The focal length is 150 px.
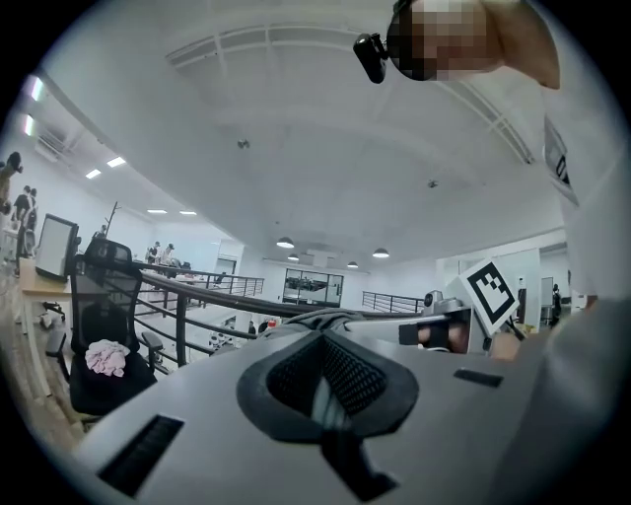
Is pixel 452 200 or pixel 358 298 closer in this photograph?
pixel 452 200

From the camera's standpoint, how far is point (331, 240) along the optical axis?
621.2 cm

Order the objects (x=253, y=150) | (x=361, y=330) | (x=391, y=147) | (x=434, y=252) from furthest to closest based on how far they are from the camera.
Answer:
(x=434, y=252) > (x=253, y=150) > (x=391, y=147) > (x=361, y=330)

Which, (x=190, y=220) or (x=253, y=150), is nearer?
(x=253, y=150)

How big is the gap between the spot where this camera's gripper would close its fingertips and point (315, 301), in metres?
7.375

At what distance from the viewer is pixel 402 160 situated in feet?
7.498

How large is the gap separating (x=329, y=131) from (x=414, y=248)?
418.9 centimetres

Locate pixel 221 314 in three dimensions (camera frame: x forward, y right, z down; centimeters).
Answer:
(332.6, -249.8, 154.4)

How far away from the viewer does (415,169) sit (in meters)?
2.387

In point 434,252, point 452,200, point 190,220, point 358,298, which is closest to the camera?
point 452,200

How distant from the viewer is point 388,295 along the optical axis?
17.952 ft

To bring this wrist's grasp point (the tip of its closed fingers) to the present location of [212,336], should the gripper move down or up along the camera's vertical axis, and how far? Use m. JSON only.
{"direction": "down", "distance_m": 2.238}

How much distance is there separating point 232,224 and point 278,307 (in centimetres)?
363.4

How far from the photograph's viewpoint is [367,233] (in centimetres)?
521.0

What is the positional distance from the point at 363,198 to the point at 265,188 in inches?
100.62

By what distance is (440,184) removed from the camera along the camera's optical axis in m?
2.541

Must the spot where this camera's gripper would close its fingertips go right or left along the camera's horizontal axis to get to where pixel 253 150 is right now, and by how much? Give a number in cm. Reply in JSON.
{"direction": "left", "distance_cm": 126.7}

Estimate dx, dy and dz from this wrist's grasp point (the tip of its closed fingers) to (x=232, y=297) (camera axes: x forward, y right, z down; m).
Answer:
(0.700, -0.524, 0.205)

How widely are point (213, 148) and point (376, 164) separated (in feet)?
10.076

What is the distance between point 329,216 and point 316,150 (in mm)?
2337

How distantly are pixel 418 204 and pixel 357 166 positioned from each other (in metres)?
2.008

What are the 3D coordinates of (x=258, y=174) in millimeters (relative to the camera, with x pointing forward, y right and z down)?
(3110, -1379, -1893)

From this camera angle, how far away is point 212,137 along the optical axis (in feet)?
6.168

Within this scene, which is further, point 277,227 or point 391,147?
point 277,227

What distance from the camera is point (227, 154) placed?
2.387 m

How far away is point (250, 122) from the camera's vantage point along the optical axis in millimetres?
1875

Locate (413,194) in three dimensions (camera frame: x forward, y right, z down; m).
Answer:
(3.075, 2.298, -1.440)
